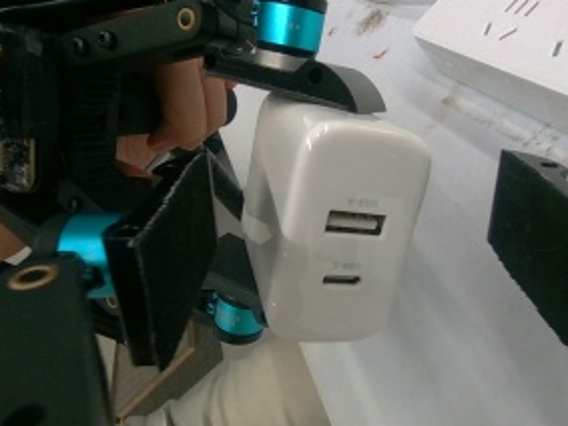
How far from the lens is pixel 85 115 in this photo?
0.140 metres

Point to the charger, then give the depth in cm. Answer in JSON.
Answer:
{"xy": [336, 236], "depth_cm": 8.3}

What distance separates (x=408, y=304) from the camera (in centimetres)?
18.5

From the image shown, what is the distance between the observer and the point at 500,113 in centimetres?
19.9

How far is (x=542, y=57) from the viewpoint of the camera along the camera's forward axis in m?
0.160

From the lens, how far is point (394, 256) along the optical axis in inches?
3.40

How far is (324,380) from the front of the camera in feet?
0.646

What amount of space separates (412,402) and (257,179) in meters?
0.110

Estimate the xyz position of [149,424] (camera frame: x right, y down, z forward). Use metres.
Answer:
(-0.128, 0.203, 0.433)

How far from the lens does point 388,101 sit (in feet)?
0.888

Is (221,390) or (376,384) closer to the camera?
(376,384)

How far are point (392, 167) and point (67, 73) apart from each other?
101 millimetres

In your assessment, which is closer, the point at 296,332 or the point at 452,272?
the point at 296,332

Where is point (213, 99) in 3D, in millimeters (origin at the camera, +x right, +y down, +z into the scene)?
(-29, -47, 184)

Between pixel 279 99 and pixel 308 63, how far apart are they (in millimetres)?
15

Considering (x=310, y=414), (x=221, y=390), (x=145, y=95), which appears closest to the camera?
(x=145, y=95)

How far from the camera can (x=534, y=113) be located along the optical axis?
0.583 ft
